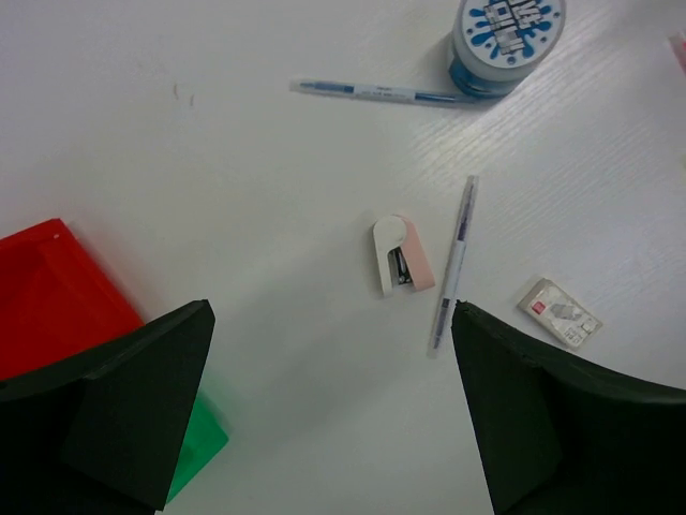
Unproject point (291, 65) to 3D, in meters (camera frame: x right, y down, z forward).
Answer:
(-0.046, -0.157, 0.341)

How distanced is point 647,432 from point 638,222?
331mm

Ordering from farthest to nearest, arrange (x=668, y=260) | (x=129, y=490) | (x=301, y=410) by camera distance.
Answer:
1. (x=301, y=410)
2. (x=668, y=260)
3. (x=129, y=490)

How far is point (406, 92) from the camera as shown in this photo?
332 millimetres

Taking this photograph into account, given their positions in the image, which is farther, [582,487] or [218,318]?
[218,318]

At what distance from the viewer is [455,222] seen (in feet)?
1.117

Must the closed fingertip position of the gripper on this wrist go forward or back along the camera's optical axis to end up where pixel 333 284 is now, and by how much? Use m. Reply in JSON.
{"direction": "forward", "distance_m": 0.212}

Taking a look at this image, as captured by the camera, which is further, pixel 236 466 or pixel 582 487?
pixel 236 466

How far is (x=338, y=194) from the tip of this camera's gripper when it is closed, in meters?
0.213

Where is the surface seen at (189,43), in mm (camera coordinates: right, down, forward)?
(-133, -180, 351)

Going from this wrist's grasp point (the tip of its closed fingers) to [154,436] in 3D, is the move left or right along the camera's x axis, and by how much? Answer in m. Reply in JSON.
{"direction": "left", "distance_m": 0.042}

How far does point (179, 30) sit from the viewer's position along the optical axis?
0.350 m

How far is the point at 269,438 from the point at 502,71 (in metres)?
0.354

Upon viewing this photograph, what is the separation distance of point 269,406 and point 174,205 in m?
0.200

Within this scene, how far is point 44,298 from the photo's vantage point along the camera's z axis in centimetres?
40.1

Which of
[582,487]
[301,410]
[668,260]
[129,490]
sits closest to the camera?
[582,487]

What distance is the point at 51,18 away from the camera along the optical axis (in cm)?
36.4

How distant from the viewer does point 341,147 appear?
1.131 feet

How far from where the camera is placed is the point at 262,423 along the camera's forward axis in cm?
38.8

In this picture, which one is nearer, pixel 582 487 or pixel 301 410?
pixel 582 487

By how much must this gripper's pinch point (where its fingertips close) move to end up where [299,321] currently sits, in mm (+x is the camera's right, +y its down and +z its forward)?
(-35, 37, 220)

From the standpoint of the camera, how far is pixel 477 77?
27.8 cm

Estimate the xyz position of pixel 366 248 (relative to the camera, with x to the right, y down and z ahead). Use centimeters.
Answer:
(1.6, -0.8, 35.3)

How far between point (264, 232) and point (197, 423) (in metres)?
0.172

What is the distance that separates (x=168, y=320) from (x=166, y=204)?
28.3cm

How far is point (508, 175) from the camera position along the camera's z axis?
33.0cm

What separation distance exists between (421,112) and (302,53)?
0.108 metres
